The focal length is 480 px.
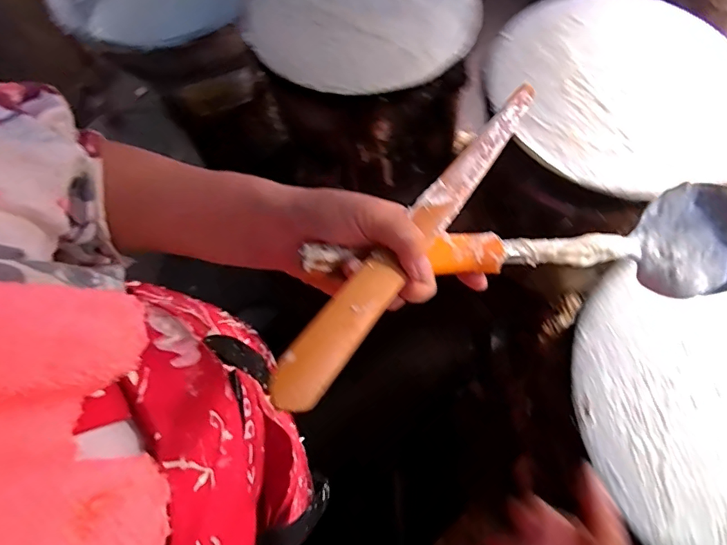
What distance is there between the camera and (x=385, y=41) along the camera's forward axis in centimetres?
72.8

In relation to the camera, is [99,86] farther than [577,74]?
Yes

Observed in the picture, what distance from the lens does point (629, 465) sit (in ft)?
1.550

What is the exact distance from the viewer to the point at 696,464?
46.3cm

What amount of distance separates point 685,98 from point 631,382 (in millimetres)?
581

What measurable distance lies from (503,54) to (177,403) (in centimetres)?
67.0

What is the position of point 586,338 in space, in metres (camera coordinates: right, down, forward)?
(0.252, 0.074, 0.523)

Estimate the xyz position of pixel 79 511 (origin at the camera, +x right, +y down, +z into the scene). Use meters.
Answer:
(-0.089, 0.075, 0.165)

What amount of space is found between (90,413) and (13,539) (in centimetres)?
7.8

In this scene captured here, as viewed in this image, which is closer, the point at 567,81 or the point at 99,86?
the point at 567,81

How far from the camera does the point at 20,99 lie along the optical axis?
0.338 metres

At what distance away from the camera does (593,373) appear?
0.509m

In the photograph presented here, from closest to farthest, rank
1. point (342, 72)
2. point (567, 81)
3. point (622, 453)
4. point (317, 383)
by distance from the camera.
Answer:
point (317, 383) → point (622, 453) → point (567, 81) → point (342, 72)

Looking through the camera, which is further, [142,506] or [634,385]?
[634,385]

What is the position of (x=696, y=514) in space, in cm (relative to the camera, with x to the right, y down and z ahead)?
(32.7, 23.6, 45.4)

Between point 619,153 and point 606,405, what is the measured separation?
337 millimetres

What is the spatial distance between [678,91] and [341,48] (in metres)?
0.585

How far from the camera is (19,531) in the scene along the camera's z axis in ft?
0.495

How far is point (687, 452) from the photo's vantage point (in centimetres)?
46.6

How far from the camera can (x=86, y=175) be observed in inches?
12.43

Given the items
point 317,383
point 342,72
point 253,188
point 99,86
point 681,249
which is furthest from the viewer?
point 99,86

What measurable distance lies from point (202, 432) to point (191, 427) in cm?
1.1

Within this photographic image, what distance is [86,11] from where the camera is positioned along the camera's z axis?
126.1 cm
